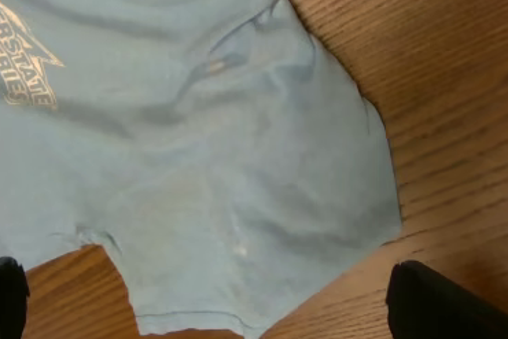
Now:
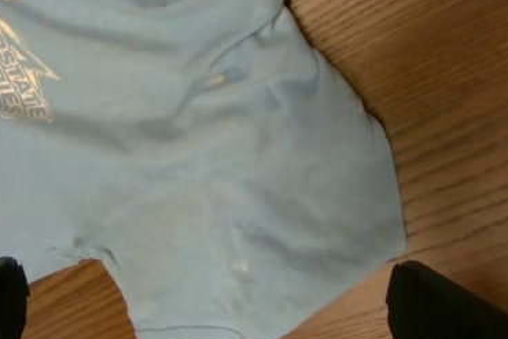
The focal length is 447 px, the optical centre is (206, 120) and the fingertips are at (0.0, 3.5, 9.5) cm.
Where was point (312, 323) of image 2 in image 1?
[309, 306]
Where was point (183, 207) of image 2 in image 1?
[183, 193]
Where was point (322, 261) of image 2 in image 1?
[319, 245]
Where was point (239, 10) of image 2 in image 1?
out of view
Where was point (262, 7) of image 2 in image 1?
out of view
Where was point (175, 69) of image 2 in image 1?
[176, 55]
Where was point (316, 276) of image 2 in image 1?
[313, 260]
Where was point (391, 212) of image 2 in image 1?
[387, 195]
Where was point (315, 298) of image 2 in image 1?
[312, 281]
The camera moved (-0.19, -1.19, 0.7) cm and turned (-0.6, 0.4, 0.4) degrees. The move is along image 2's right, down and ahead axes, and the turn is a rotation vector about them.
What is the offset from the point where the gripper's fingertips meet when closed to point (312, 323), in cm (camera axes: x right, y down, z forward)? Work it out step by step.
In image 1: (309, 306)
Lens distortion: small
Corrected for the turn = (309, 306) rotated by (0.6, -0.4, -0.4) degrees = (307, 300)
Disparity in y = 300 - 323 = -23 px
Pixels from centre = 300 - 120 = 180 px
Depth = (focal length · move down - pixels from centre · move ahead) / disparity = (447 · (-1.19) - 180 · 0.7) / (-23) = (-531.93 - 126) / (-23) = -657.93 / (-23) = 28.6 cm
Right of the camera = (x - centre x) · depth / focal length = (312 - 206) · 28.6 / 447 = 6.8 cm
Down from the camera = (y - centre y) · depth / focal length = (323 - 120) · 28.6 / 447 = 13.0 cm
Offset = (right, down, depth) - fingertips = (6.8, 13.0, 28.6) - (0.0, 3.5, 9.5) = (6.8, 9.5, 19.1) cm
Would the fingertips close on that exact spot? no
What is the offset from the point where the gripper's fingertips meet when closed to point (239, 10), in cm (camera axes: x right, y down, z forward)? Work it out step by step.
In image 1: out of view, so can't triangulate
Estimated depth ≈ 23.9 cm
Right of the camera = (x - centre x) · depth / focal length = (239 - 206) · 23.9 / 447 = 1.8 cm
Down from the camera = (y - centre y) · depth / focal length = (10 - 120) · 23.9 / 447 = -5.9 cm
Offset = (right, down, depth) - fingertips = (1.8, -5.9, 23.9) - (0.0, 3.5, 9.5) = (1.8, -9.4, 14.4) cm
Would the fingertips close on that exact spot? no
